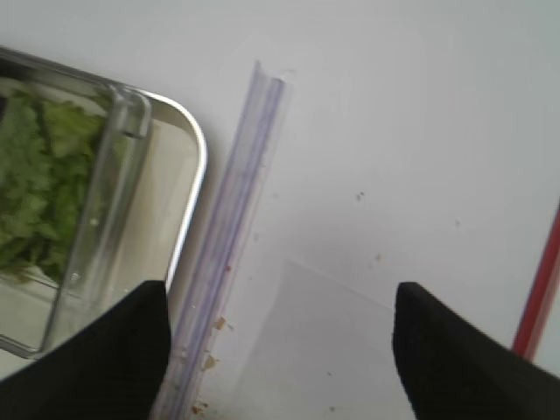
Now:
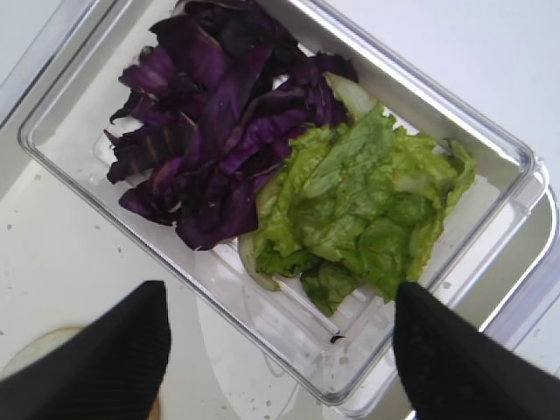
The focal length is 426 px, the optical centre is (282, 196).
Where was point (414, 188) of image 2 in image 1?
[71, 150]
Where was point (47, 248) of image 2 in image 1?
out of view
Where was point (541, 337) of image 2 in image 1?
[258, 234]
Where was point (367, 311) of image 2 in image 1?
[110, 269]
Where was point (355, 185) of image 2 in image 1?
[22, 165]
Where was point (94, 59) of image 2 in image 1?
out of view
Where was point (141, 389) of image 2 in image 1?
on the gripper
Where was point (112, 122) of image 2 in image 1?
out of view
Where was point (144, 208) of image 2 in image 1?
out of view
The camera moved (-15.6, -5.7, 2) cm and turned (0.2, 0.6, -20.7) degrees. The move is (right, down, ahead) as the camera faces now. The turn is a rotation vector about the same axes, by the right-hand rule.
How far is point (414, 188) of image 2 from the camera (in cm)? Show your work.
In image 1: (71, 150)
Lens distortion: small
Corrected for the turn = (71, 150) rotated by (-0.2, -0.6, 20.7) degrees = (95, 79)
Disparity in x = 95 - 414 = -319 px
Pixels from centre = 95 - 282 = -187 px
Depth = (focal length × move right - pixels from centre × move ahead) / disparity = (426 × (-15.6) - (-187) × 2) / (-319) = (-6645.6 - (-374)) / (-319) = -6271.6 / (-319) = 19.7 cm
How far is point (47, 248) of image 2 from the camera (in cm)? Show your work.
In image 1: out of view, so can't triangulate
Estimated depth ≈ 24.8 cm
